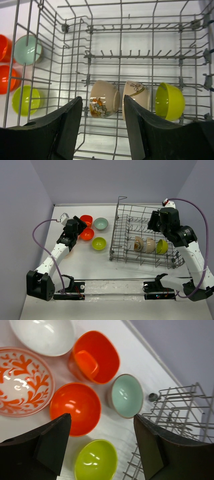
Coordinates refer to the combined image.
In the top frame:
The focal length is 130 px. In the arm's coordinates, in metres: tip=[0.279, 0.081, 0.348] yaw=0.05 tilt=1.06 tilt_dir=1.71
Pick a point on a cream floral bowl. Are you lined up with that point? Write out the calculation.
Cream floral bowl: at (100, 96)
Going straight down, the gripper lands at: (119, 102)
Gap right in the picture ≈ -0.044 m
Gap up in the picture ≈ 0.014 m
Picture right, in the arm's axes = (cos(yaw), sin(yaw)) = (cos(0.05), sin(0.05)) = (0.999, 0.050)
Picture up, in the arm's axes = (-sin(yaw), cos(yaw)) = (-0.050, 0.999)
Move = gap right × picture right + gap up × picture up = -0.044 × (0.999, 0.050) + 0.014 × (-0.050, 0.999) = (-0.045, 0.012) m
Target = tip + move = (0.279, 0.081) + (-0.045, 0.012) = (0.234, 0.093) m
Distance to move = √((-0.045)² + 0.012²) = 0.047 m
Lined up (within 0.02 m)? 0.047 ≥ 0.02, so no
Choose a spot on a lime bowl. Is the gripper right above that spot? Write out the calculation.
Lime bowl: at (169, 100)
Going straight down, the gripper lands at: (119, 102)
Gap right in the picture ≈ 0.123 m
Gap up in the picture ≈ 0.001 m
Picture right, in the arm's axes = (cos(yaw), sin(yaw)) = (cos(0.05), sin(0.05)) = (0.999, 0.050)
Picture up, in the arm's axes = (-sin(yaw), cos(yaw)) = (-0.050, 0.999)
Move = gap right × picture right + gap up × picture up = 0.123 × (0.999, 0.050) + 0.001 × (-0.050, 0.999) = (0.123, 0.007) m
Target = tip + move = (0.279, 0.081) + (0.123, 0.007) = (0.402, 0.088) m
Distance to move = √(0.123² + 0.007²) = 0.123 m
Lined up (within 0.02 m)? 0.123 ≥ 0.02, so no
